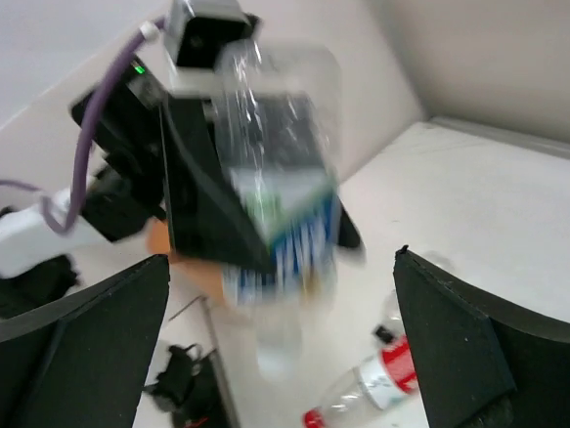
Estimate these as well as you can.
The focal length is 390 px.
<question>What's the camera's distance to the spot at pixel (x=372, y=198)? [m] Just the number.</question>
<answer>0.842</answer>
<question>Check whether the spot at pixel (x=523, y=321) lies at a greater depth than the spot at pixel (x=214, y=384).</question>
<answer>no</answer>
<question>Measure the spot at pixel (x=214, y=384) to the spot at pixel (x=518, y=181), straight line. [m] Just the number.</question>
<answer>0.649</answer>
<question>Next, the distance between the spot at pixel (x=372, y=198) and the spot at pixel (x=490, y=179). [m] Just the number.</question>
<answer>0.239</answer>
